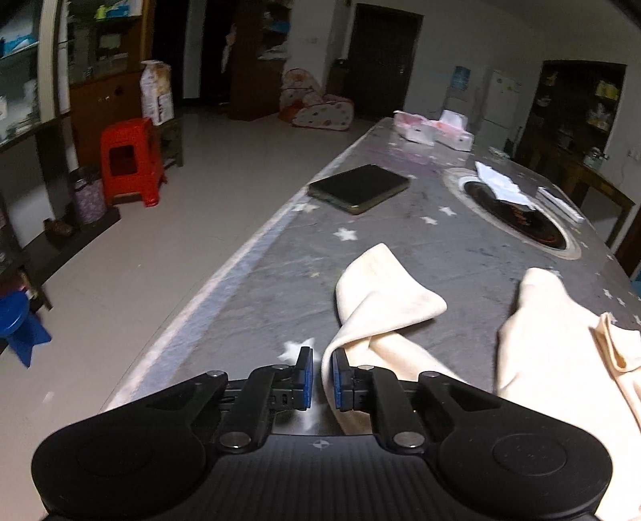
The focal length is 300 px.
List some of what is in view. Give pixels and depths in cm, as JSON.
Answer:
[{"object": "cream garment", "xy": [385, 293], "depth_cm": 20.2}]

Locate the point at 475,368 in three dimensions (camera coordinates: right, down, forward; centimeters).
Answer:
(11.2, 6.3, 19.2)

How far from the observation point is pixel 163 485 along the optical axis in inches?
1.58

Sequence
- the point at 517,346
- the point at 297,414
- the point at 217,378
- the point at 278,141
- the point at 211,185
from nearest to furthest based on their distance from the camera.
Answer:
the point at 217,378
the point at 297,414
the point at 517,346
the point at 211,185
the point at 278,141

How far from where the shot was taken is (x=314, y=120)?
3.04m

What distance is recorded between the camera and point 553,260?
34.6 centimetres

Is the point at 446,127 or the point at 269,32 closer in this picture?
the point at 446,127

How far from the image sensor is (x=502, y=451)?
4.9 cm

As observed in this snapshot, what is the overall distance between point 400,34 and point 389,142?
14.673ft

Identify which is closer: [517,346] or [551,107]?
[517,346]

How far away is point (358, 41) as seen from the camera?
3.46m

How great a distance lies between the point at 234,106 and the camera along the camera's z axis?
312.9 cm

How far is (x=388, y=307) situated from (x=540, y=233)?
425mm

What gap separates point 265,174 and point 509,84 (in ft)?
12.54

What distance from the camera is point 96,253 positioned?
1.17 metres

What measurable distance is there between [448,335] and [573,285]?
0.28 metres

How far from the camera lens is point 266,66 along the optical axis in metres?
2.98

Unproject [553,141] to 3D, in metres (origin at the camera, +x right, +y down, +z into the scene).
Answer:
(3.214, -1.958, 2.872)
